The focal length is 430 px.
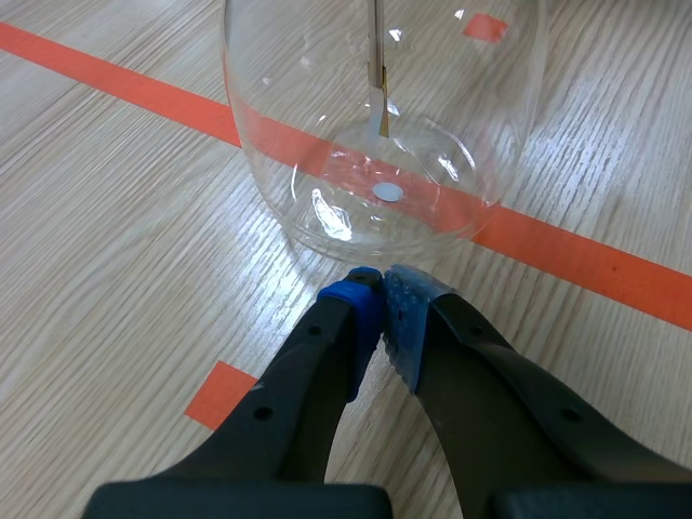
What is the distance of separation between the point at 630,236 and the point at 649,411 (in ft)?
0.201

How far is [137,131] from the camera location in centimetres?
20.8

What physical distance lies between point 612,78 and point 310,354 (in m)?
0.193

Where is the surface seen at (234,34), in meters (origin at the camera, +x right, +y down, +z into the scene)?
(-0.066, -0.134, 0.240)

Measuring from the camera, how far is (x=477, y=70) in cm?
20.1

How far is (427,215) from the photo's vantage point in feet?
0.531

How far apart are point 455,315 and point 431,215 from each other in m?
0.074

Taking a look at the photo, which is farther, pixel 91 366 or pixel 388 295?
pixel 91 366

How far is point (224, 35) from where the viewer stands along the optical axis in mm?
241

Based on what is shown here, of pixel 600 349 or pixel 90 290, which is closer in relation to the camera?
pixel 600 349

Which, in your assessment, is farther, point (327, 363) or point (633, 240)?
point (633, 240)

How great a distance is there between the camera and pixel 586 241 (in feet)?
0.493

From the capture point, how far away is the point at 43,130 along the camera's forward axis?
21.7cm

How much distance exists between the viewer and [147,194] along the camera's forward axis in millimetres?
186

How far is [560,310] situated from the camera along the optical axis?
139 millimetres

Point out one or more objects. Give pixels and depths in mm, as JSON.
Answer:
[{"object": "rod", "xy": [377, 65], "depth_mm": 128}]

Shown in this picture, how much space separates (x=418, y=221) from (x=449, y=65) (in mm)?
94

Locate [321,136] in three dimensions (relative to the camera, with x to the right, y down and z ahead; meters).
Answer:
(-0.013, -0.059, 0.190)
